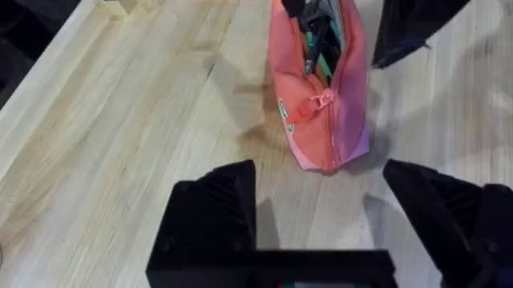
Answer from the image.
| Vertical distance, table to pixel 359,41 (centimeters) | 8.4 |
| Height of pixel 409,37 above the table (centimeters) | 19.8 |
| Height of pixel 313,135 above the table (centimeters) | 5.2 |
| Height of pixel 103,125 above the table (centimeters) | 0.0 |
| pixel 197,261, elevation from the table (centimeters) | 21.5 |
